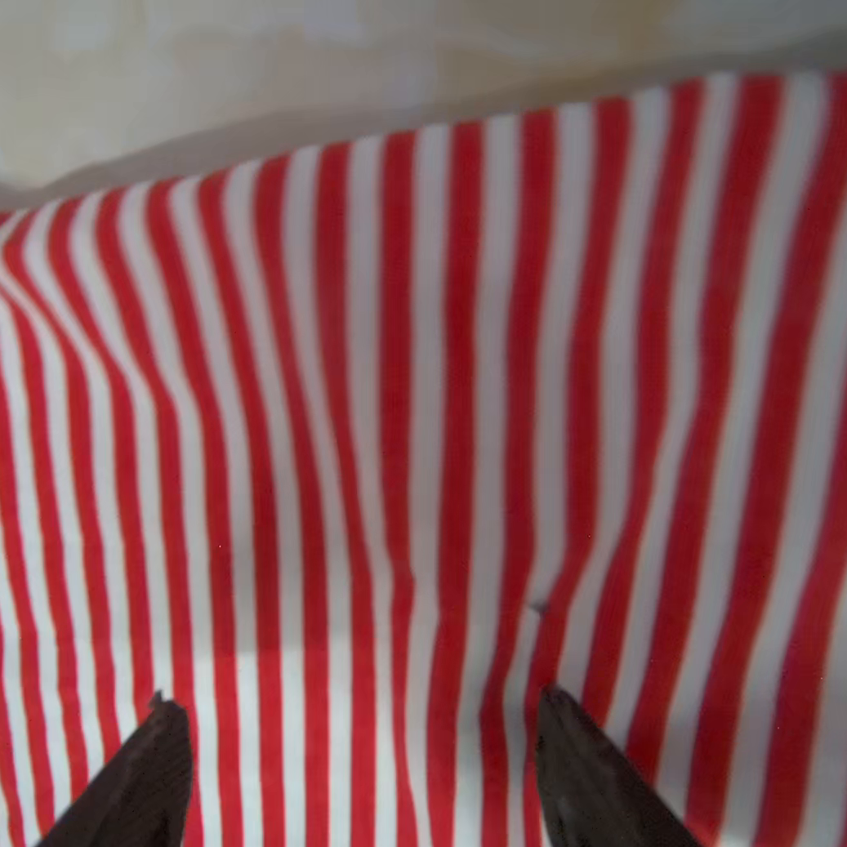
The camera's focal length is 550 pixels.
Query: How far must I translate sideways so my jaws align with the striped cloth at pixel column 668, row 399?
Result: 2 in right.
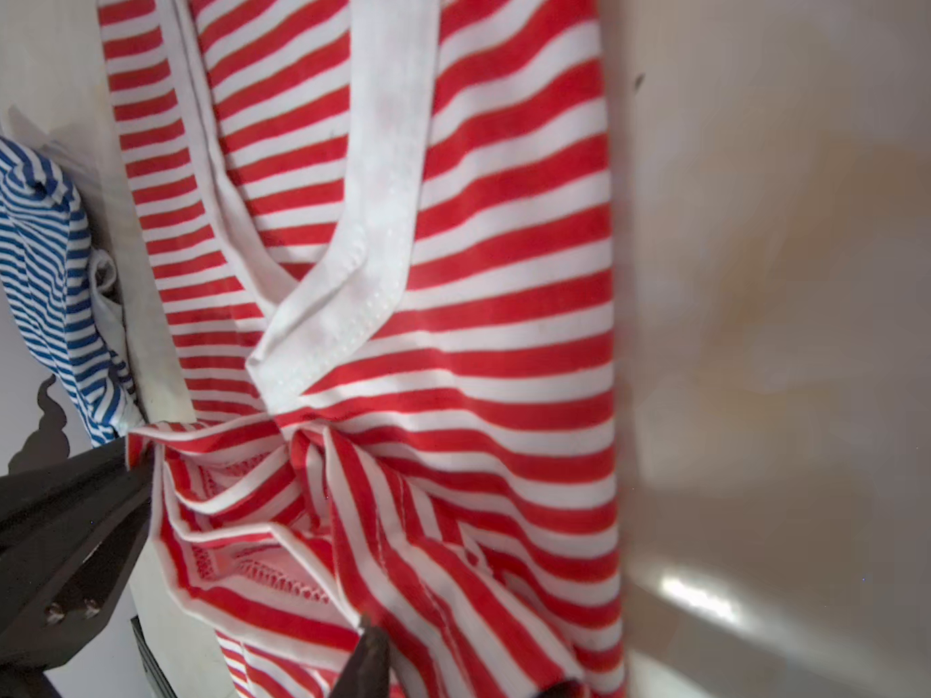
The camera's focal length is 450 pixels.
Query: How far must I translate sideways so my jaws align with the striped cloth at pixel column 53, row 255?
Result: 9 in left.
